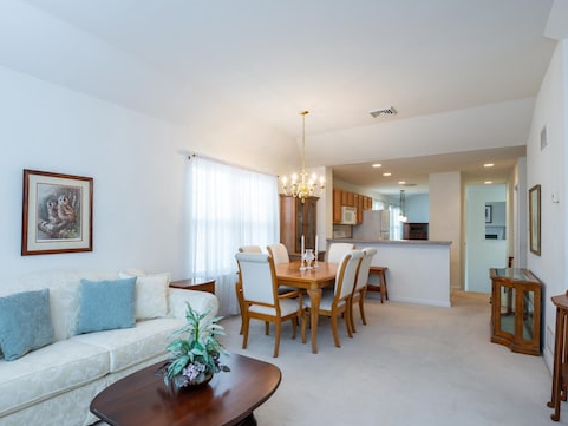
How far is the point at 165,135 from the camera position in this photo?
369 centimetres

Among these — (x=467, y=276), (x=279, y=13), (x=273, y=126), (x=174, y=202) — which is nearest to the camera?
(x=279, y=13)

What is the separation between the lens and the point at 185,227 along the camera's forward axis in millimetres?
3848

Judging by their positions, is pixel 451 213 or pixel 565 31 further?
pixel 451 213

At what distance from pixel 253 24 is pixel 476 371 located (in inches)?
135

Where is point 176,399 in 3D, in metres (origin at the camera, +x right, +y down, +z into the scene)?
(-0.54, 0.94, 1.53)

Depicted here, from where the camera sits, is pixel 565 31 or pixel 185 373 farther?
pixel 565 31

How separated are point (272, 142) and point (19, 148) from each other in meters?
3.31

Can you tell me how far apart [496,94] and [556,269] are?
6.88 ft

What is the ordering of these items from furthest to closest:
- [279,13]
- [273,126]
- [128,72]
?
[273,126], [128,72], [279,13]

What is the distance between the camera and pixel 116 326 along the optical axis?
2.43m

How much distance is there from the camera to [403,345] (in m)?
3.45

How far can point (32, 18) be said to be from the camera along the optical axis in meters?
2.24

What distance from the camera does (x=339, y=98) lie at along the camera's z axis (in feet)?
12.5

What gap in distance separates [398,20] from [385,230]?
7083mm

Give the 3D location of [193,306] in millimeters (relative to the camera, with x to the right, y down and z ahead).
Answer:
(-818, 838, 2780)

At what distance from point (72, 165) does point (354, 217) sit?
621 centimetres

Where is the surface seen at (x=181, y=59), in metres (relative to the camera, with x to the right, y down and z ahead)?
(-0.94, -1.38, 2.92)

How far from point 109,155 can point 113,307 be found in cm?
152

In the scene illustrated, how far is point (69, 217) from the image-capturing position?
274 cm

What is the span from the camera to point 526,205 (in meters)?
5.05

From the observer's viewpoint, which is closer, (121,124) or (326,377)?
(326,377)

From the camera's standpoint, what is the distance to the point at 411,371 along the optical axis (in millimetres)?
2824
